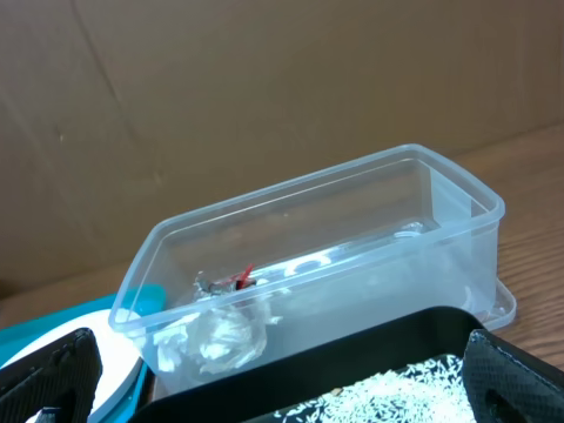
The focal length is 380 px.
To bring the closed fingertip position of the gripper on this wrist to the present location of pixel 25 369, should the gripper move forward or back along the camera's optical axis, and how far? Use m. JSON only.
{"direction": "back", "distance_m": 0.025}

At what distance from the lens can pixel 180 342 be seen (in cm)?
30.1

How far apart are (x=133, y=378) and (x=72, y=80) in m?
0.414

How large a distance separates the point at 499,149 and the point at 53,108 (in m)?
0.678

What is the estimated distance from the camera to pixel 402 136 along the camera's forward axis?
0.615 metres

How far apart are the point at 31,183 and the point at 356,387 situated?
22.19 inches

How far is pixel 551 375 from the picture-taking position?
6.9 cm

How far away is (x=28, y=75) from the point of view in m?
0.522

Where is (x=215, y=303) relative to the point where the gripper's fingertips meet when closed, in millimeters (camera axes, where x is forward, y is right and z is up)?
(186, -48, -34)

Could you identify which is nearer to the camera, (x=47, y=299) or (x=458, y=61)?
(x=458, y=61)

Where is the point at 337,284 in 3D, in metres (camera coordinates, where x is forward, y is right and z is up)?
(0.289, 0.042, -0.055)

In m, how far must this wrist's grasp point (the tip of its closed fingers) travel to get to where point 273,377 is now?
0.214

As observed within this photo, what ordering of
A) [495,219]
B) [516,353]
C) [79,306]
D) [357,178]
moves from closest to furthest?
[516,353], [495,219], [357,178], [79,306]

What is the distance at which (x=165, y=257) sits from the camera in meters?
0.428

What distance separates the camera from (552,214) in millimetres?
415

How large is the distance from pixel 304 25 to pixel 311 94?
9.6 centimetres

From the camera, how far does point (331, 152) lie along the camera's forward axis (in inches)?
24.15

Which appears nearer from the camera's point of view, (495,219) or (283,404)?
(495,219)

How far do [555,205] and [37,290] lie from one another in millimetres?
780

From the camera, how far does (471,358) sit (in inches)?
3.61

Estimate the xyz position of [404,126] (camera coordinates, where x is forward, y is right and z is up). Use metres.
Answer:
(0.607, 0.196, 0.136)

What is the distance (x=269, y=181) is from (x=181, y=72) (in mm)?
211

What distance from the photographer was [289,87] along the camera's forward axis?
565 mm

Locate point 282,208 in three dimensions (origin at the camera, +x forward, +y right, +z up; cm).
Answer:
(44.8, 0.1, 0.4)

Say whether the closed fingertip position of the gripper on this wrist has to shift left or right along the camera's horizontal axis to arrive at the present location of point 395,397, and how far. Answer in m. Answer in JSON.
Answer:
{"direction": "right", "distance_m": 0.084}

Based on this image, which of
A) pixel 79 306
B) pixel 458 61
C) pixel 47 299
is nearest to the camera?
pixel 79 306
